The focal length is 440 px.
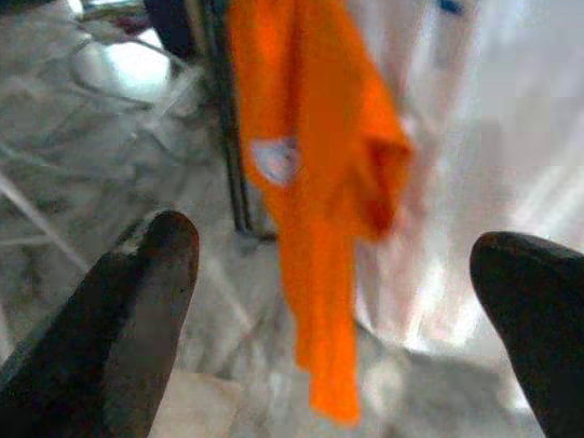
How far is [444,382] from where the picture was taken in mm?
864

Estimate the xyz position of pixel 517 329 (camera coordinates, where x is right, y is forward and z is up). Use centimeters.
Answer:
(4.3, 8.1, -2.1)

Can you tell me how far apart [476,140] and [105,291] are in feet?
1.410

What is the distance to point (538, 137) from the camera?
1.286 ft

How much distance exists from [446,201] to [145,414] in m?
0.462

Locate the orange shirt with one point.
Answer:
(309,141)

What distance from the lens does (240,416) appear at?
830mm

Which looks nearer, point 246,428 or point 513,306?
point 513,306

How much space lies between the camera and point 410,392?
0.849 meters

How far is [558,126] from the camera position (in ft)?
1.235

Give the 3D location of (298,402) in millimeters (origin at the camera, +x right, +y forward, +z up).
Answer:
(13, 845, -355)

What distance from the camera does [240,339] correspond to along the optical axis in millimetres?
938

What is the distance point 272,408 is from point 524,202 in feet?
2.034

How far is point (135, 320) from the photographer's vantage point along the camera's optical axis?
0.067 m

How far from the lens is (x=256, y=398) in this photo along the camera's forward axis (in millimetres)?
853

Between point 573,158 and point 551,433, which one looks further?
point 573,158

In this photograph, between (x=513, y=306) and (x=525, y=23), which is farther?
(x=525, y=23)

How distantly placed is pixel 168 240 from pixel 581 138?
15.86 inches
